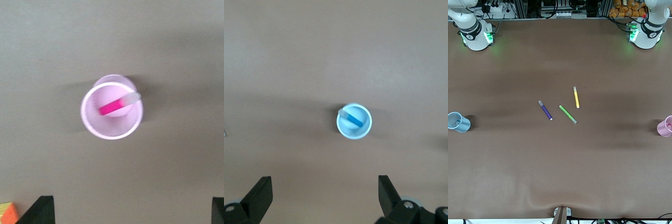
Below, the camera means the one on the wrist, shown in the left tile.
The pink marker at [112, 107] lies ahead of the gripper tips, along the gripper axis, by 11.2 inches.
The planar move that aligns the end effector with the pink marker at [112, 107] is 2.1 inches left and 1.6 inches up.
